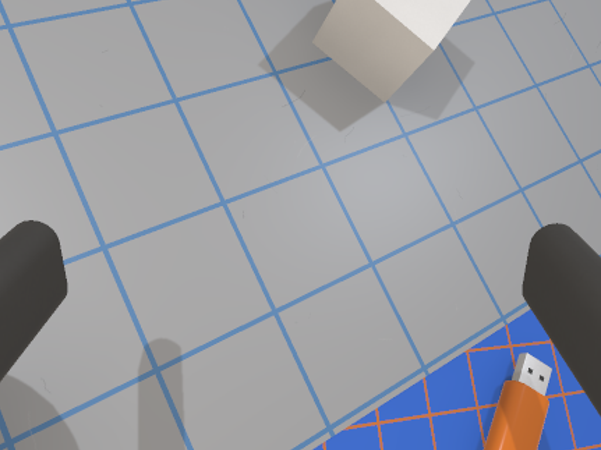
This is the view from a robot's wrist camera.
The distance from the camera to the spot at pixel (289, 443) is 17.4 cm.
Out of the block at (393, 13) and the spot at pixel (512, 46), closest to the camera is the block at (393, 13).
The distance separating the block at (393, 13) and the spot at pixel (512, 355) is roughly 13.3 cm.
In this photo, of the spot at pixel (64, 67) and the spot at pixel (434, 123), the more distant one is the spot at pixel (434, 123).
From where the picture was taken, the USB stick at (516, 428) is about 18.9 cm away.
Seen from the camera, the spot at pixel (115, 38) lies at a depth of 19.3 cm.
